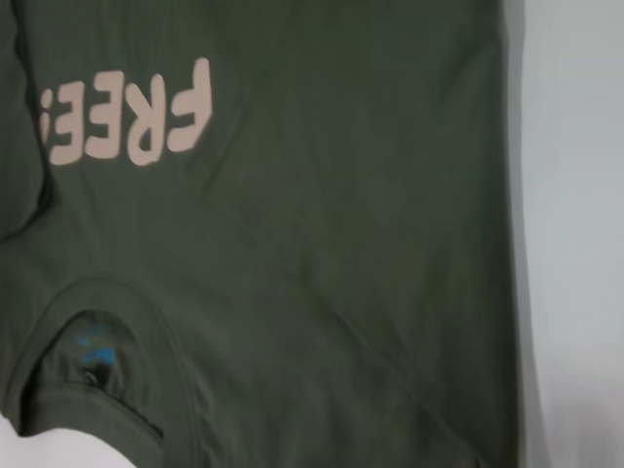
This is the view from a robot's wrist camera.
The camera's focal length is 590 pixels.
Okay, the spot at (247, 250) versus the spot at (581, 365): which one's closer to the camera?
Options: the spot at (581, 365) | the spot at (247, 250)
the spot at (581, 365)
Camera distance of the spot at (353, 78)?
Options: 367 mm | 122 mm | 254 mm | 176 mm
254 mm
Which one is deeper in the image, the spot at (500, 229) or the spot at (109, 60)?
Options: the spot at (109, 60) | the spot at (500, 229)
the spot at (109, 60)
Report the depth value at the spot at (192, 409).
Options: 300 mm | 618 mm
300 mm
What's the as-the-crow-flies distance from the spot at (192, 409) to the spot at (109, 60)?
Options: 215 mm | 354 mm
215 mm
